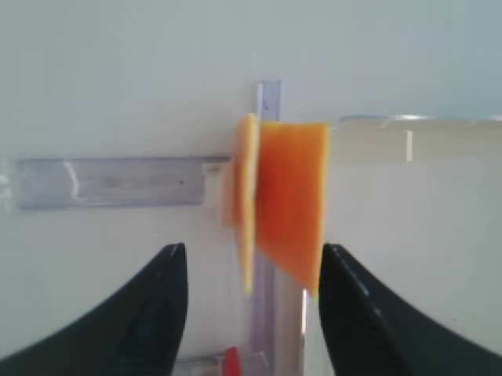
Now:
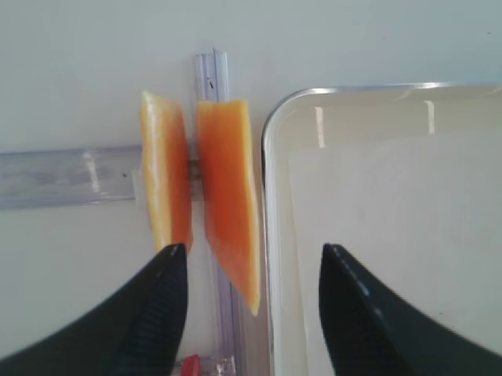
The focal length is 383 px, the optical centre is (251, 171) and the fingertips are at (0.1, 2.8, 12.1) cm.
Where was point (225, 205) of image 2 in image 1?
[291, 208]
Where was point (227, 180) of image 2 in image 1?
[297, 186]
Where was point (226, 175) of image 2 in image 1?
[296, 183]
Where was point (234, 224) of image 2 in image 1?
[300, 224]
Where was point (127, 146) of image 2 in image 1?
[191, 157]
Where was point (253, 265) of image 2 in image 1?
[317, 261]
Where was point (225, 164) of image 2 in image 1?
[296, 174]
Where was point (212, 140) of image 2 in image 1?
[279, 154]
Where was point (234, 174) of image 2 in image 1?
[306, 181]
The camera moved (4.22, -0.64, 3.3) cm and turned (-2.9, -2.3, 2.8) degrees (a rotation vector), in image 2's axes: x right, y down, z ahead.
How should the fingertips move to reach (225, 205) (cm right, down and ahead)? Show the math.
Match in image 1: (291, 208)
Lens distortion: small
With the camera's turn undone = (291, 208) rotated by (2.9, 2.3, -2.8) degrees = (308, 186)
Shift in x = 308 - 225 = 83 px
Pixels from centre = 308 - 251 = 57 px
Depth = (focal length · move right - pixels from centre · move ahead) / shift = (383 · 4.22 - 57 · 3.3) / 83 = (1616.26 - 188.1) / 83 = 1428.16 / 83 = 17.2 cm
Right of the camera = (x - centre x) · depth / focal length = (225 - 251) · 17.2 / 383 = -1.2 cm
Down from the camera = (y - centre y) · depth / focal length = (205 - 171) · 17.2 / 383 = 1.5 cm
From the fingertips = (right, down, depth) - fingertips = (-1.2, 1.5, 17.2) - (0.1, 2.8, 12.1) = (-1.3, -1.3, 5.1) cm
Would the fingertips close on that exact spot? no
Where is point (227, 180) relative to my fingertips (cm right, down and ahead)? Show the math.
Match in image 1: (297, 186)
Lens distortion: small
With the camera's turn undone = (297, 186) rotated by (2.9, 2.3, -2.8) degrees = (313, 164)
Shift in x = 313 - 227 = 86 px
Pixels from centre = 313 - 251 = 62 px
Depth = (focal length · move right - pixels from centre · move ahead) / shift = (383 · 4.22 - 62 · 3.3) / 86 = (1616.26 - 204.6) / 86 = 1411.66 / 86 = 16.4 cm
Right of the camera = (x - centre x) · depth / focal length = (227 - 251) · 16.4 / 383 = -1.0 cm
Down from the camera = (y - centre y) · depth / focal length = (180 - 171) · 16.4 / 383 = 0.4 cm
From the fingertips = (right, down, depth) - fingertips = (-1.0, 0.4, 16.4) - (0.1, 2.8, 12.1) = (-1.1, -2.4, 4.3) cm
Would the fingertips close on that exact spot? no
